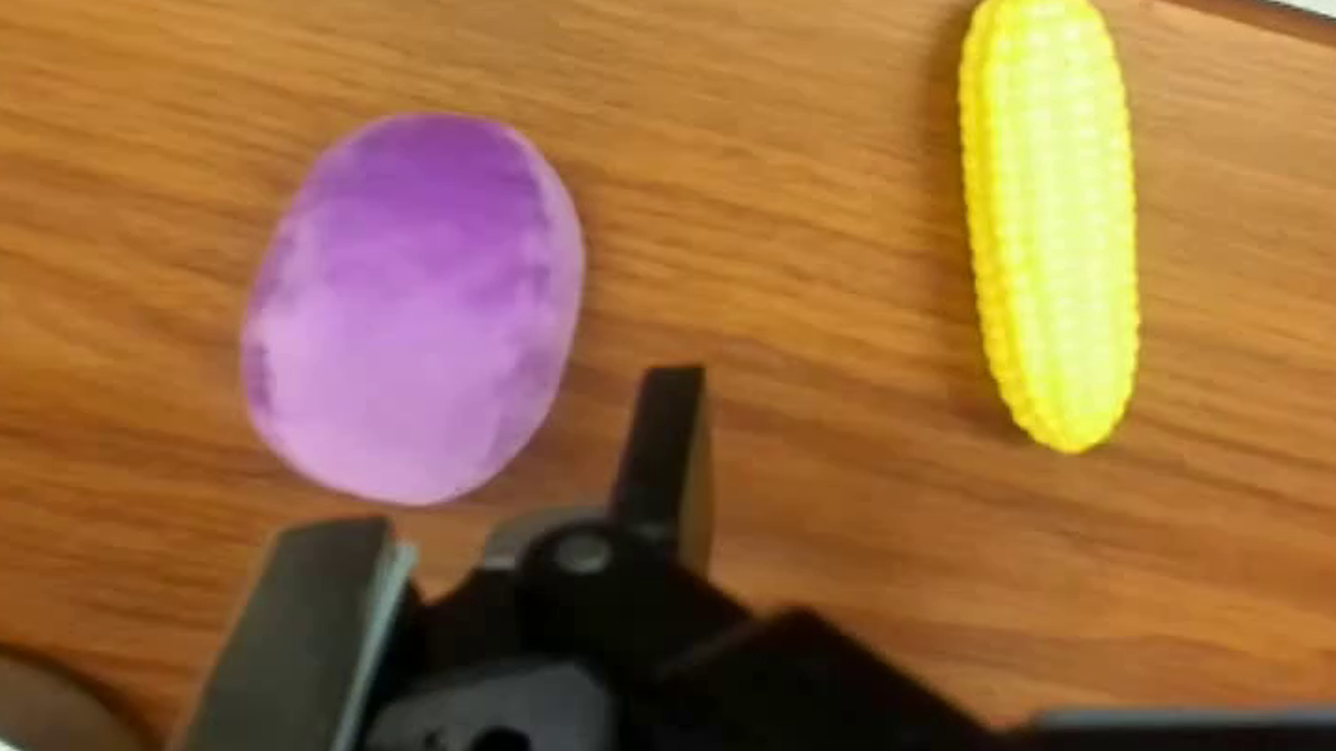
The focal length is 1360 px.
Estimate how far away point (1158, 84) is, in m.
0.290
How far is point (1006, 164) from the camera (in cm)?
27.0
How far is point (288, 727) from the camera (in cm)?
9.4
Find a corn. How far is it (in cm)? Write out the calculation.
Pixel: (1052, 212)
Endpoints: (964, 218), (1135, 210)
Apparent size = sqrt((1135 - 964)^2 + (218 - 210)^2) = 171 px
Physical size: about 3.5 cm
Distance = focal length * physical size / apparent size = 1360 * 3.5 / 171 = 27.8 cm
